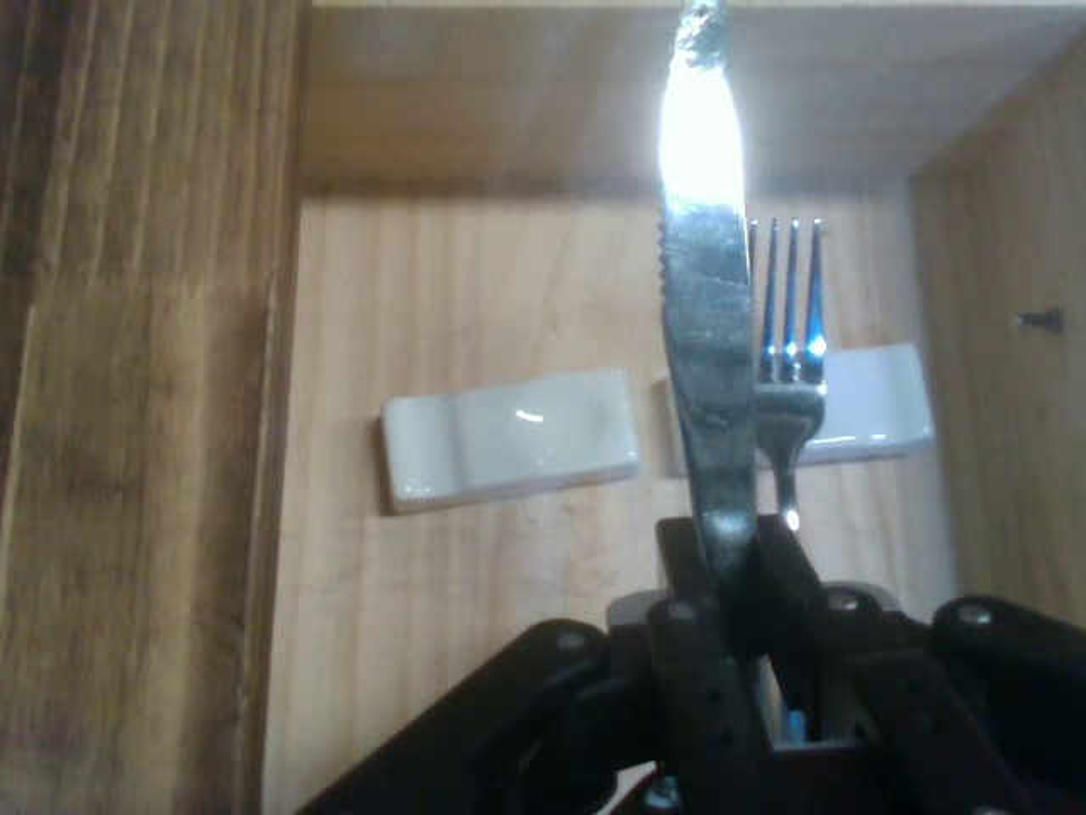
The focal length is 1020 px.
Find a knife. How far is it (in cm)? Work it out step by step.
Location: (703, 323)
Edges: (662, 294), (752, 290)
Span in the image = sqrt((752 - 662)^2 + (294 - 290)^2) = 90 px
Actual span ≈ 1.4 cm
Distance = focal length * actual span / span in the image = 1020 * 1.4 / 90 = 15.9 cm
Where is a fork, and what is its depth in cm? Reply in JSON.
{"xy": [789, 340], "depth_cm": 30.4}
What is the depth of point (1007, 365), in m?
0.307
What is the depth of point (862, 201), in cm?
34.2
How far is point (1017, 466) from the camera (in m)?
0.301
